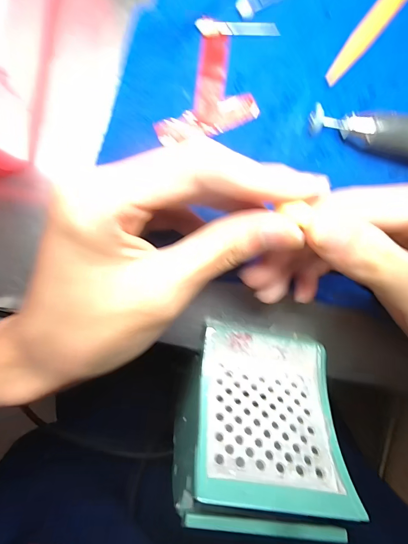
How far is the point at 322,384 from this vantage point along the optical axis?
185mm

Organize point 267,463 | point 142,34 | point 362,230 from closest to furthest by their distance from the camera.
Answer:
point 362,230 → point 267,463 → point 142,34

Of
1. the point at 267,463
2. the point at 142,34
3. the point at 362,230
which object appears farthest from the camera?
the point at 142,34

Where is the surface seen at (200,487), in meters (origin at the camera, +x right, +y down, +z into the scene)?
(-0.001, 0.089, 0.131)

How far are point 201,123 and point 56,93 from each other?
86 millimetres

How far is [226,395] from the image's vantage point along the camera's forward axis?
0.565 feet

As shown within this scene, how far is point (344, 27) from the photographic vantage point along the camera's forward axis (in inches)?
7.35

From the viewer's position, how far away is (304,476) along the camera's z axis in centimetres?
15.0

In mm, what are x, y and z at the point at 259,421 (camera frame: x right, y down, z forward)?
(29, 78, 166)

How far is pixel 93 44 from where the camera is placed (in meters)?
0.203

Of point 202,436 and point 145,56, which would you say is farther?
point 145,56

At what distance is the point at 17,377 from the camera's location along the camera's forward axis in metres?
0.136

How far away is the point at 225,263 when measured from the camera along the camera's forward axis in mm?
127

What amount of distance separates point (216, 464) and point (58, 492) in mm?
200

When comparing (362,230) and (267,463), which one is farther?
(267,463)

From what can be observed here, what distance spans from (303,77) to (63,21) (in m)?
0.143

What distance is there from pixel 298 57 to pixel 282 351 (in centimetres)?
17.6

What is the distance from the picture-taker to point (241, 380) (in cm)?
18.1

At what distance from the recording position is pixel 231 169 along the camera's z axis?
0.112 metres

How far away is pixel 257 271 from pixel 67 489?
0.259m

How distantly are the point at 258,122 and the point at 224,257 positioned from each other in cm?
10.6

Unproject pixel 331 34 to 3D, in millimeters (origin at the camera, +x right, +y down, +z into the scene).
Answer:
(76, -141, 187)
